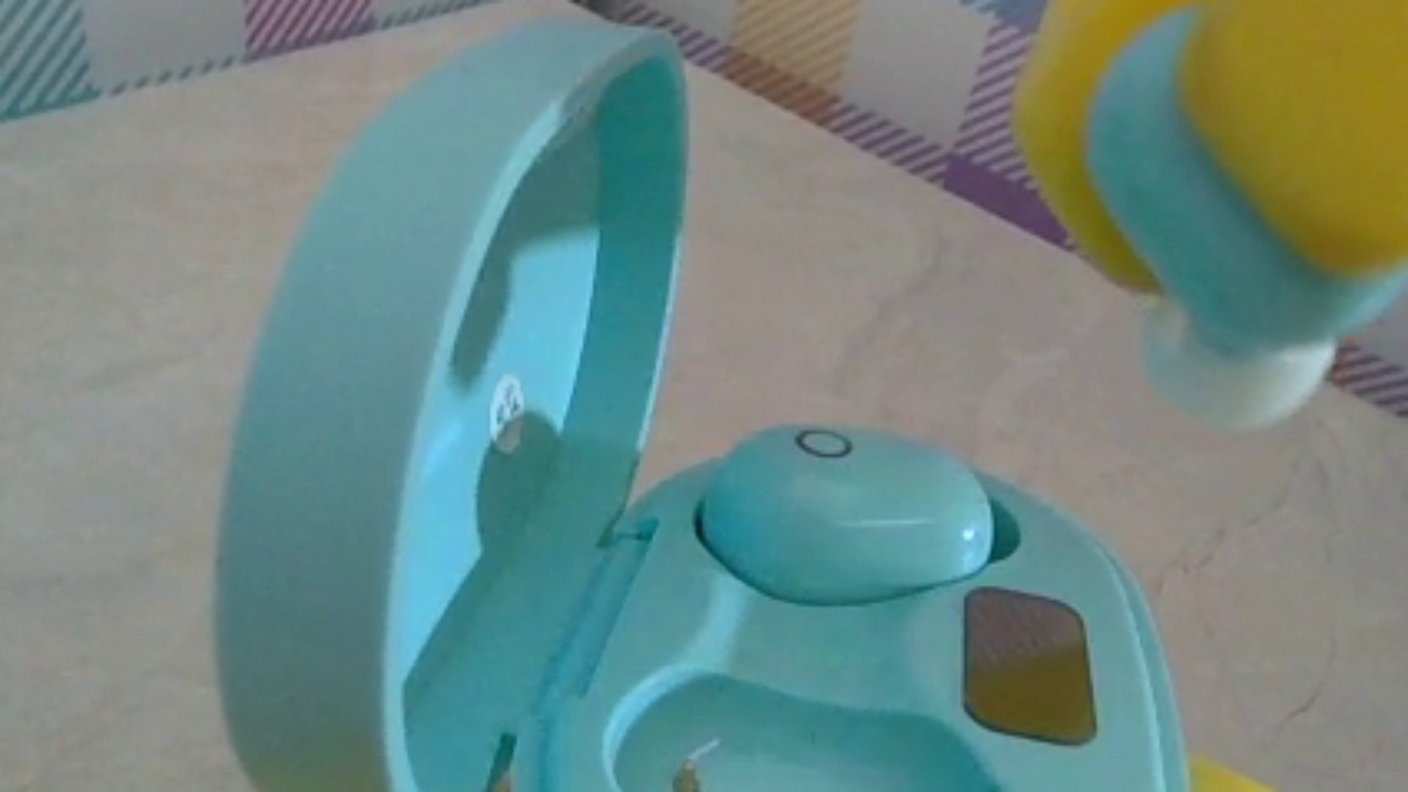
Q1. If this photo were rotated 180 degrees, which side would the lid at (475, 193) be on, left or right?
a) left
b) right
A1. b) right

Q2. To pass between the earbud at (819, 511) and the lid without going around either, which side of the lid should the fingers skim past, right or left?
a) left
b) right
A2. b) right

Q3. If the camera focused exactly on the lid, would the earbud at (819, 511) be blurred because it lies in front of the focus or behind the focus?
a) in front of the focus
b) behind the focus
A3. b) behind the focus

